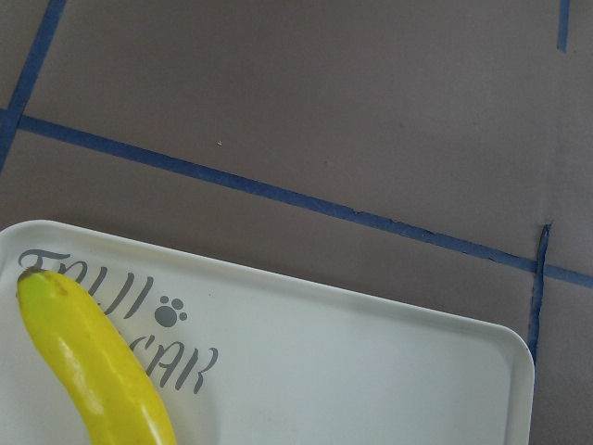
how much deeper in the frame is the point at (302, 42) than the point at (27, 137)

That's about 5.8 cm.

Is the point at (161, 177) less than 20 cm from the camera? (Y/N)

N

How far is the point at (302, 42) to the point at (195, 172)?

It comes to 13.3 cm.

What distance separates the point at (161, 177) from the point at (176, 241)?

It's about 4.4 cm.

